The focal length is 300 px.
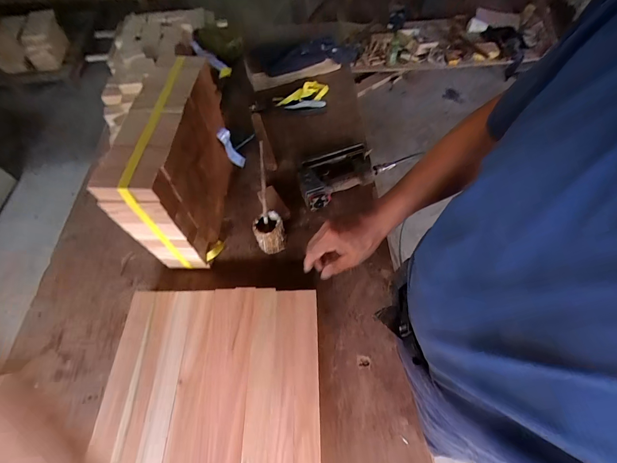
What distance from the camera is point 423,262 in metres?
0.357

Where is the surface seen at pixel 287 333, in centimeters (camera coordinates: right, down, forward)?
(-4.0, 20.1, 58.4)

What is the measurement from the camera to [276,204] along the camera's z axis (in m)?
0.815

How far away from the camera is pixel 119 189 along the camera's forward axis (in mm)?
450

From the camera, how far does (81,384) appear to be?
60.4cm

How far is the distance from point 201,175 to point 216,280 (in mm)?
249

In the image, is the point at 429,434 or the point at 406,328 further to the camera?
the point at 429,434

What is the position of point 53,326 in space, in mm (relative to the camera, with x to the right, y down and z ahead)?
(-556, 208, 648)

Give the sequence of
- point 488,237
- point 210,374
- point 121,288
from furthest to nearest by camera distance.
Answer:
point 121,288 → point 210,374 → point 488,237

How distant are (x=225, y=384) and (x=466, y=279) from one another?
1.507ft

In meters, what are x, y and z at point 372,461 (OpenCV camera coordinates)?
(0.113, 0.402, 0.520)

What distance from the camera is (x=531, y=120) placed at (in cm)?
23.3

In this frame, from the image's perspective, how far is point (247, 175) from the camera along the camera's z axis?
883 mm

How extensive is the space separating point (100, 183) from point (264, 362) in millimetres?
412

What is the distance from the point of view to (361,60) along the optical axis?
225.8 centimetres

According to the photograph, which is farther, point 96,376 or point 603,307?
point 96,376

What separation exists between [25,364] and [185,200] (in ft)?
1.570

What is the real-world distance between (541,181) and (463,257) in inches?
4.04

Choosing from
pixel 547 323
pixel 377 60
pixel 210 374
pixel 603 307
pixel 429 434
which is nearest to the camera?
pixel 603 307

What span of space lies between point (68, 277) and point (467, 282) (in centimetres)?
88.0

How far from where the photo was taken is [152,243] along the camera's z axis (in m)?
0.599

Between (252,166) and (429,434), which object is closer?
(429,434)

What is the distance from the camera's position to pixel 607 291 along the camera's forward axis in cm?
15.9
